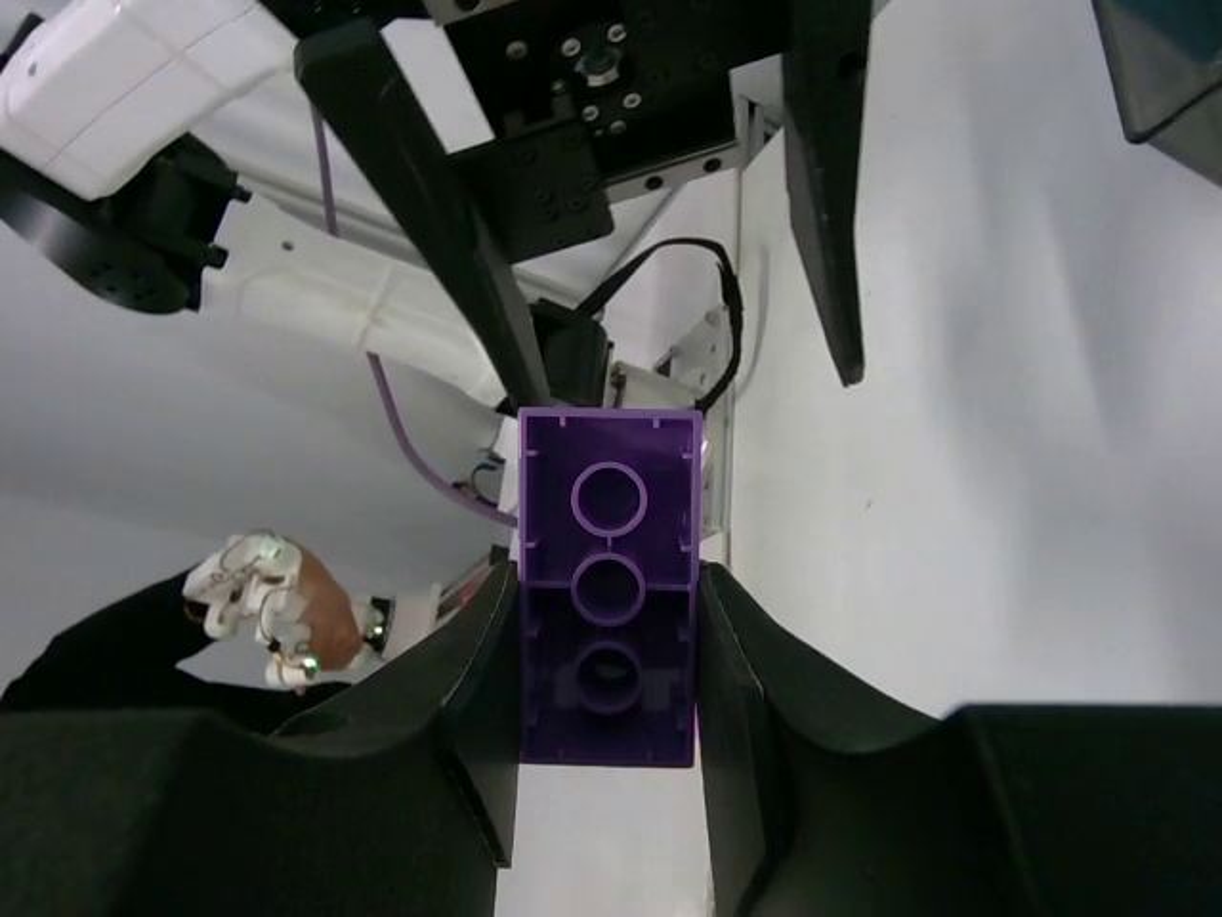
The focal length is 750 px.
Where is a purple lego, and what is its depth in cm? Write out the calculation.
Location: (608, 476)
Opposite edges: (611, 411), (611, 765)
Size in the image = 765 - 411 = 354 px
Physical size ≈ 6.1 cm
Distance from the camera = focal length · physical size / size in the image = 750 · 6.1 / 354 = 12.9 cm
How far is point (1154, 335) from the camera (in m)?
0.282
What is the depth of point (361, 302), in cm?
46.4
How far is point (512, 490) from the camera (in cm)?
106.2
